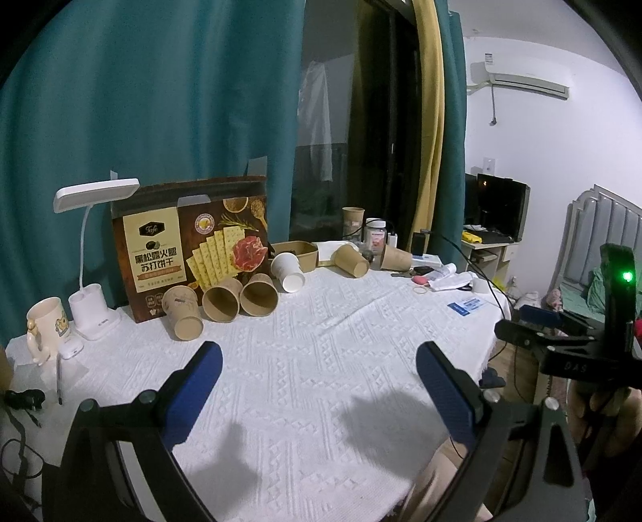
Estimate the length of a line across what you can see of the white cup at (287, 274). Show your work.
Physical size ~ 10.3 cm
Opposite edges: (280, 253), (294, 292)
Size in pixels = sqrt((294 - 280)**2 + (292 - 253)**2) = 41 px
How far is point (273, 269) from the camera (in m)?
0.59
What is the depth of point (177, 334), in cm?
36.4
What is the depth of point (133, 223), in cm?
35.1
